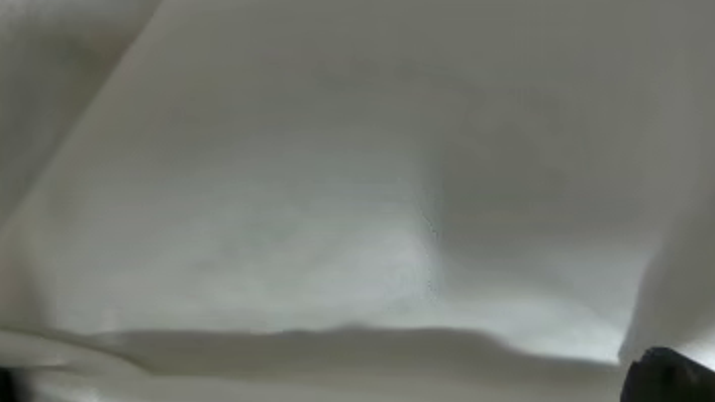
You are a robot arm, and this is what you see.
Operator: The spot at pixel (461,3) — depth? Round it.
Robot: around 8 centimetres
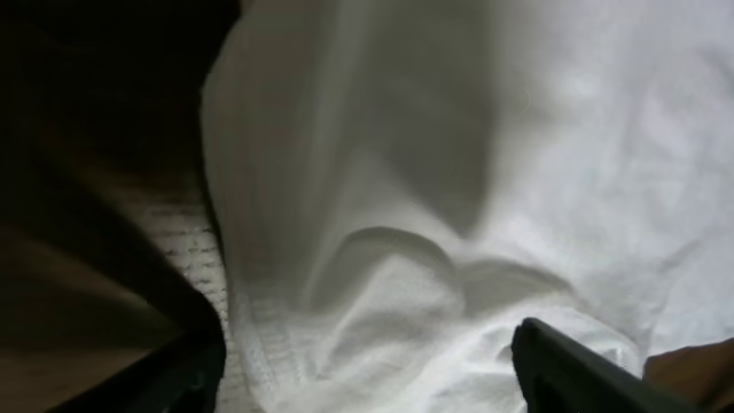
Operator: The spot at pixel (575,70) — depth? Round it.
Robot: around 10 centimetres
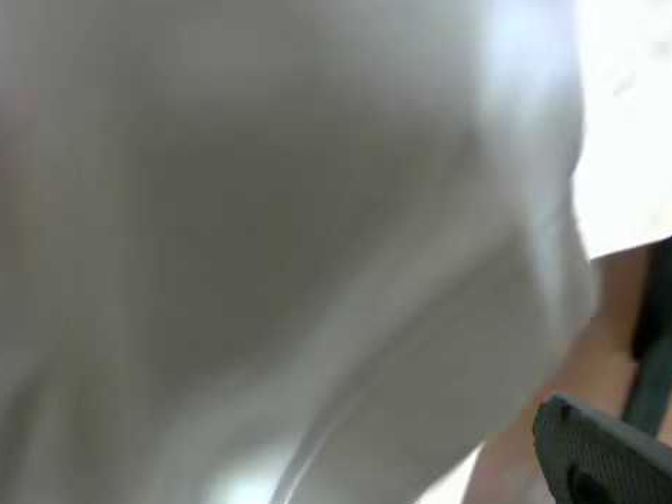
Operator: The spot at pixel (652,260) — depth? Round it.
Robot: around 37 centimetres
